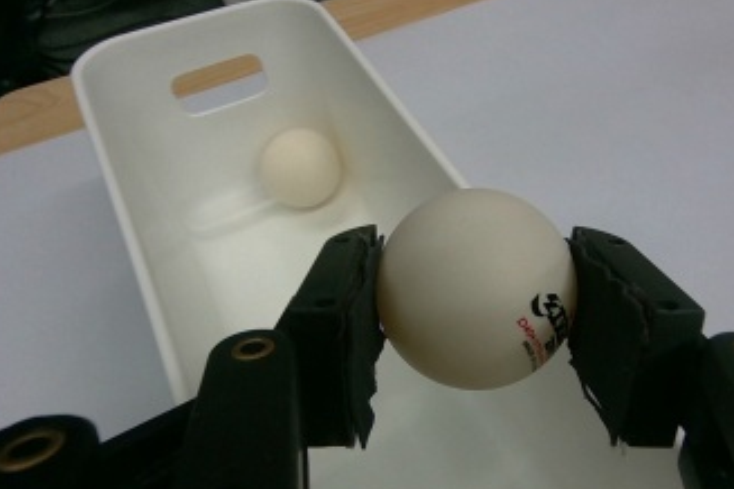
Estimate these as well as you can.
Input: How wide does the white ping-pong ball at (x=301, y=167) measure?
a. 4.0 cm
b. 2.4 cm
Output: a
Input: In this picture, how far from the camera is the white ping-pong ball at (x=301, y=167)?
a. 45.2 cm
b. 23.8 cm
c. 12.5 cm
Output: b
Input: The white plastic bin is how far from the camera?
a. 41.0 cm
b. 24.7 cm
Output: b
